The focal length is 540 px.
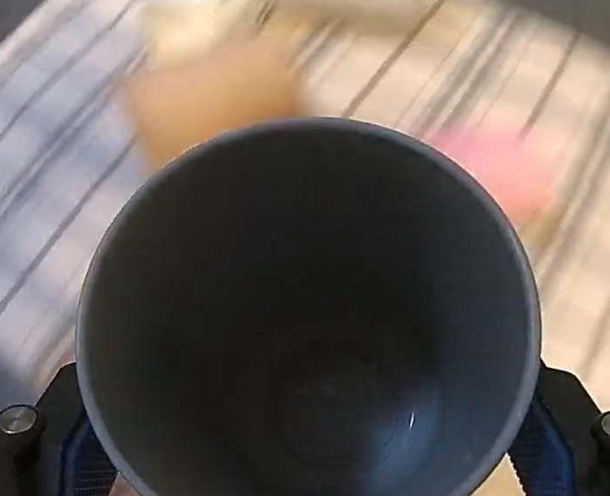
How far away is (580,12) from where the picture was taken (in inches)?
24.09

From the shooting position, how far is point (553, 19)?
61.0 centimetres

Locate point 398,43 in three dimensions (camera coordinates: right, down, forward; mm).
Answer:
(65, -142, 355)

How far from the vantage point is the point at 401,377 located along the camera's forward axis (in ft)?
0.474

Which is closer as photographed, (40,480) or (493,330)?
(40,480)

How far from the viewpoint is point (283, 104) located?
10.66 inches

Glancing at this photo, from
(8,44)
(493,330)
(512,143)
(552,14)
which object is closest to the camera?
(493,330)

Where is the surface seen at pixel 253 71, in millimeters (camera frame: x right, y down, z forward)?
(-27, -89, 264)

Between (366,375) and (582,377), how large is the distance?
0.180 meters

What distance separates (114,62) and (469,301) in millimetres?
346

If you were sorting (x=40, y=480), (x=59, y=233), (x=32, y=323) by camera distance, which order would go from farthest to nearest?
(x=59, y=233) → (x=32, y=323) → (x=40, y=480)

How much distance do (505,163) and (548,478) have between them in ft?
0.676

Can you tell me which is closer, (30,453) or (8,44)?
(30,453)

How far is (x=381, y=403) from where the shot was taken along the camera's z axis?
14.7 cm

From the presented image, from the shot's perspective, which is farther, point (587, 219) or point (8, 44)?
point (8, 44)

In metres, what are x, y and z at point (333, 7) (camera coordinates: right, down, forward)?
(0.018, -0.160, 0.338)

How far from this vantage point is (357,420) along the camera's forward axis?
0.148 metres

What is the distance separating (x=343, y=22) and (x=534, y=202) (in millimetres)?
195

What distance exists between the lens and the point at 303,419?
5.92 inches

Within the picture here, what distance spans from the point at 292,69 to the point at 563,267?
0.623 ft

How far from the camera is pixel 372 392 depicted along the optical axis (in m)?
0.149

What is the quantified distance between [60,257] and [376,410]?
23.6 cm

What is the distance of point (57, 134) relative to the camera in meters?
0.343
